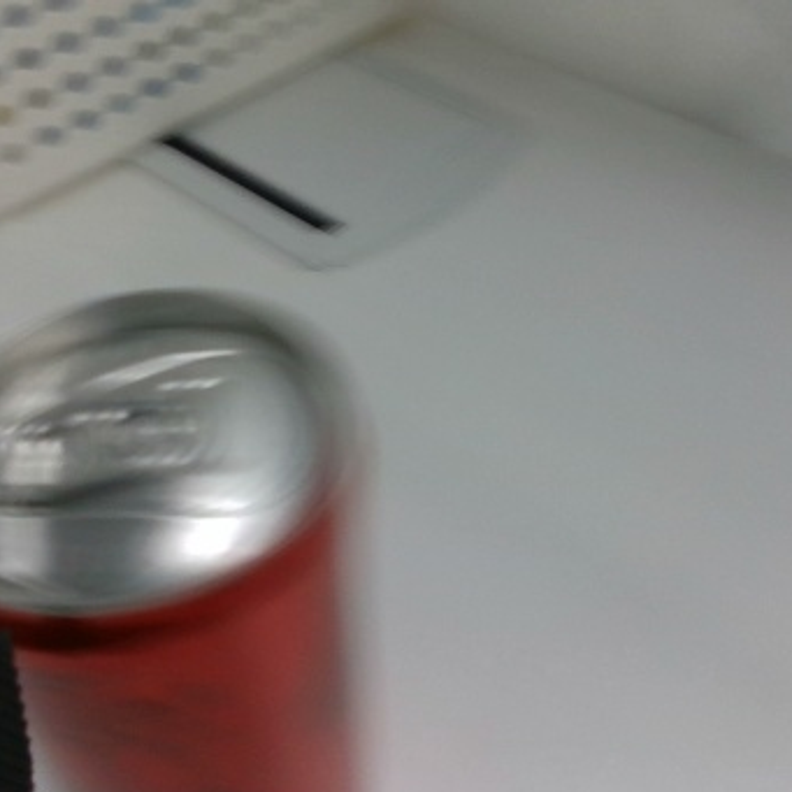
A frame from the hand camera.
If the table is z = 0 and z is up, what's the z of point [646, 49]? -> 1 inch
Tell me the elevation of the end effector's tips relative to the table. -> 5 inches
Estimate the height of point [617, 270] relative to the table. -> 0 inches
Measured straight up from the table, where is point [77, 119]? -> 1 inch
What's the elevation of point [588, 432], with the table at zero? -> 0 inches
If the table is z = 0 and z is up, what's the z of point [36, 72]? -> 2 inches
